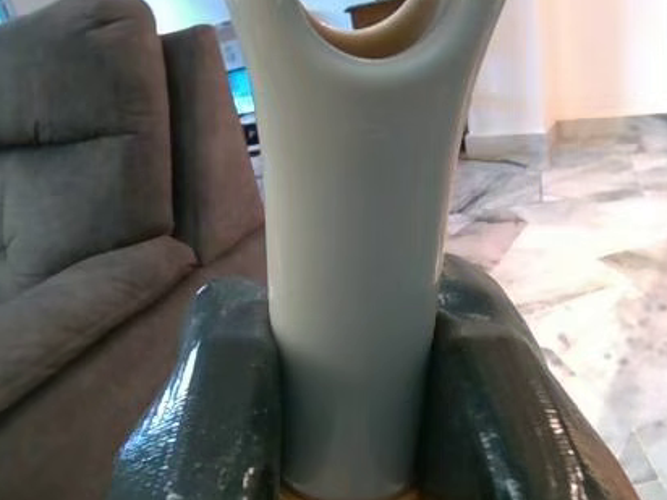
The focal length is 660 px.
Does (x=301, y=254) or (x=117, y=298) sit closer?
(x=301, y=254)

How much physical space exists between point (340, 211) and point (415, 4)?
0.022 m

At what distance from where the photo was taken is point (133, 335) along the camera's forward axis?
93.5cm

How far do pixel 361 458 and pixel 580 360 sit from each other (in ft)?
4.638

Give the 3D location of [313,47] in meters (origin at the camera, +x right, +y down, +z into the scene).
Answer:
(-0.002, -0.018, 0.061)

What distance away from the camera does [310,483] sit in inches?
3.34

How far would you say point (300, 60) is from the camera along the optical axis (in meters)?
0.062

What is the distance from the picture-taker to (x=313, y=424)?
3.16 inches

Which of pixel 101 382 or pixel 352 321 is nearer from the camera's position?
pixel 352 321

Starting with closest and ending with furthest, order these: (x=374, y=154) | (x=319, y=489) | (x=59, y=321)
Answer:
(x=374, y=154) < (x=319, y=489) < (x=59, y=321)

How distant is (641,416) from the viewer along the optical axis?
1203mm

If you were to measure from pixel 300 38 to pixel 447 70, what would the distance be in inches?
0.56

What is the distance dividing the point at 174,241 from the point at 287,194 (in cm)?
99.5

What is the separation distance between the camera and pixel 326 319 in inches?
2.88

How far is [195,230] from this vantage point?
107.4 centimetres

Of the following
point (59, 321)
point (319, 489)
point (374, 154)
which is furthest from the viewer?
point (59, 321)

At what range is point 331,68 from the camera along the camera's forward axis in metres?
0.061

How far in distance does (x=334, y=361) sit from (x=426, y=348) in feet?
0.039

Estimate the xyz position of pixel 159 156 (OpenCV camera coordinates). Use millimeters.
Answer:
(-269, -144, 1011)

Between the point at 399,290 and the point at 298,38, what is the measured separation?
0.029 m

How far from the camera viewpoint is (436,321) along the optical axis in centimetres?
8.4

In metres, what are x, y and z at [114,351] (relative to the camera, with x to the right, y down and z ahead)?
(-0.308, 0.143, 0.908)

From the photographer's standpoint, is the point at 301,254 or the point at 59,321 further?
the point at 59,321
